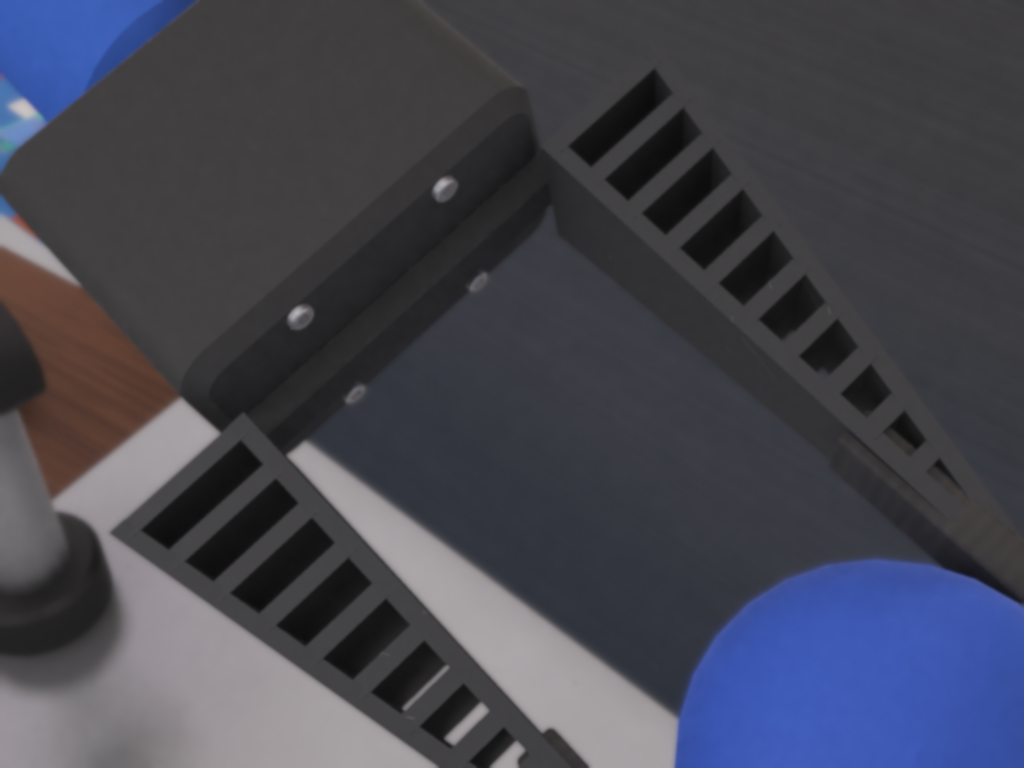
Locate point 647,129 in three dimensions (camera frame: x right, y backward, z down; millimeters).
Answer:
(24, -221, -46)

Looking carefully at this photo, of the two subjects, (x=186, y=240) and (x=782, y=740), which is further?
(x=186, y=240)

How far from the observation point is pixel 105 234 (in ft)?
0.709

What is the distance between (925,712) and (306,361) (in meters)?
0.121

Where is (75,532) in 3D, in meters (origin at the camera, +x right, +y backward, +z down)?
(-0.232, -0.654, 0.079)

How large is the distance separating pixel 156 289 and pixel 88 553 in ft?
1.555

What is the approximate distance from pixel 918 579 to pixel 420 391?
963mm

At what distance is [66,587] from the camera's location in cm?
62.8

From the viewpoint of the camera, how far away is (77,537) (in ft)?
2.139

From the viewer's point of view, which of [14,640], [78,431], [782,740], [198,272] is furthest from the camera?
[78,431]

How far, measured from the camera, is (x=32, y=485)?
0.593 meters

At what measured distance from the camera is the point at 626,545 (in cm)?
103.2

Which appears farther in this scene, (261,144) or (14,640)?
(14,640)

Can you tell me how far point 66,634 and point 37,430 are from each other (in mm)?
169

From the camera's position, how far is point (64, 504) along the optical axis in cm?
71.4

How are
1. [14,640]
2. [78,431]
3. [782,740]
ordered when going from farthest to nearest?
[78,431], [14,640], [782,740]

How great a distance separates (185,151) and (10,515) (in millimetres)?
423

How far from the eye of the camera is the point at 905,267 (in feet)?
2.260

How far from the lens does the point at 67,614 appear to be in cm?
62.8

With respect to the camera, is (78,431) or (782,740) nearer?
(782,740)

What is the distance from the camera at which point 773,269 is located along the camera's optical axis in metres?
0.225

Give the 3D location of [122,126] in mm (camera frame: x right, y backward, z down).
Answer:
(-71, -224, -47)

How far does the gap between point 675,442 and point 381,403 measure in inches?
14.97
